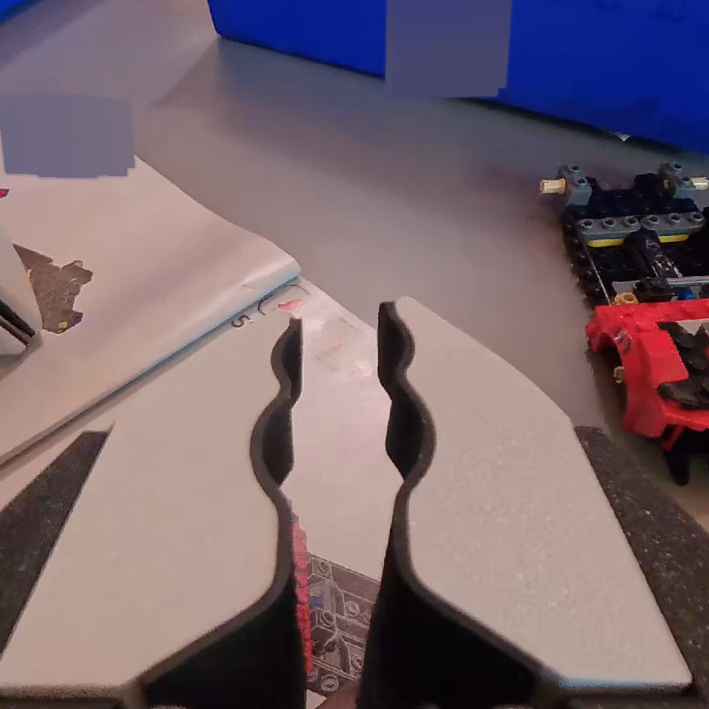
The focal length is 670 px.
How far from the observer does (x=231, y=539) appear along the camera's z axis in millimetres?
77

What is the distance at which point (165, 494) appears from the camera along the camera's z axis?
83 millimetres

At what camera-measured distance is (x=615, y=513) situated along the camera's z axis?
81mm

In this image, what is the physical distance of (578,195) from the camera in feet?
0.813

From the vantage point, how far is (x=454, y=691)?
7.0cm

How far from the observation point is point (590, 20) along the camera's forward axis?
0.258m

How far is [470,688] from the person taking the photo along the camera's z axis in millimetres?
68

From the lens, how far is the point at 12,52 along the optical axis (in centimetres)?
35.6

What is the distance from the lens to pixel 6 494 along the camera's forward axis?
0.183 metres
